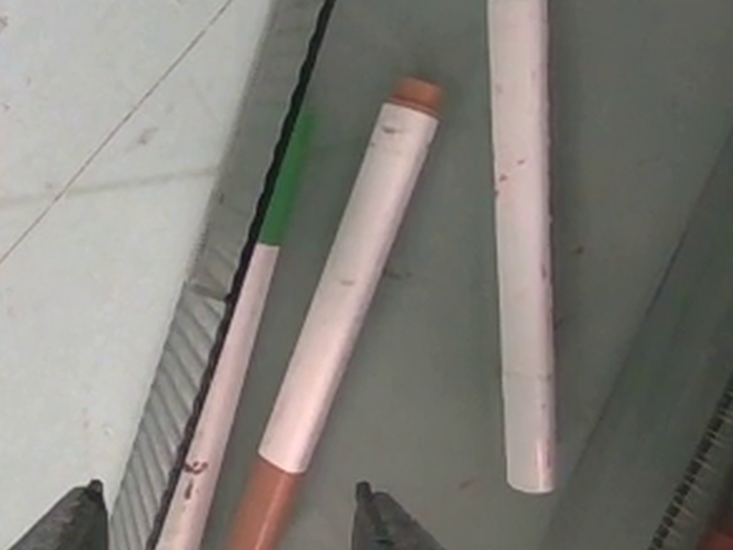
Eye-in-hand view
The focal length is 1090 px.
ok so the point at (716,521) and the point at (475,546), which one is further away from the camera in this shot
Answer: Looks like the point at (475,546).
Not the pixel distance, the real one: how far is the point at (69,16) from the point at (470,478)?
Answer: About 15.0 centimetres, straight-line.
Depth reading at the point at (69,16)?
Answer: Its depth is about 23.5 centimetres.
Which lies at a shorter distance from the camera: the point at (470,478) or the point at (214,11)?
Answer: The point at (214,11), by the look of it.
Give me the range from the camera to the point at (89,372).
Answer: Maybe 24.9 centimetres.
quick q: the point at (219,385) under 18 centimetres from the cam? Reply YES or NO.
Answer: NO
